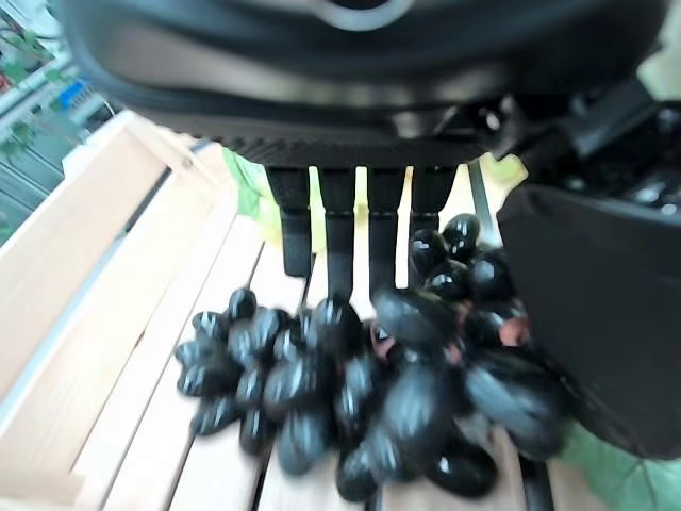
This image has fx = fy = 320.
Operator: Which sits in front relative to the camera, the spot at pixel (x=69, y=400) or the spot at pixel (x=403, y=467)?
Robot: The spot at pixel (x=403, y=467)
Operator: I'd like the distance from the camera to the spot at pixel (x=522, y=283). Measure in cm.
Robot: 7 centimeters
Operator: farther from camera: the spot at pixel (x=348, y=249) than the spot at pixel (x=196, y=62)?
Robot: Yes
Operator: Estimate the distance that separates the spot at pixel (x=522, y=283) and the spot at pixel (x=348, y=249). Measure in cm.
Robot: 8 centimeters
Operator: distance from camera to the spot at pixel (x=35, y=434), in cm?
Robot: 22 centimeters
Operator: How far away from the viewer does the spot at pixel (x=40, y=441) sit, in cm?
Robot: 22 centimeters
